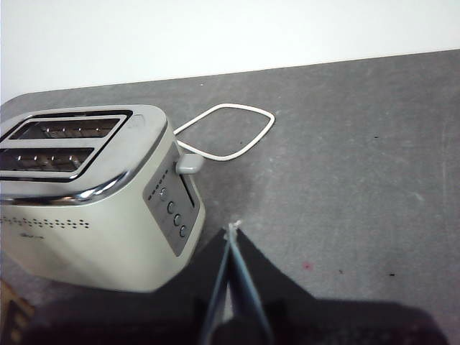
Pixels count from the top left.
Prompt: Working rightmost-first in the camera view, which should be grasped before the other, the grey lever or the toaster?
Response: The grey lever

Prompt: If the robot finishes with the grey lever and moves on to the toaster, is its sideways motion in the image to the left or right?
Response: Left

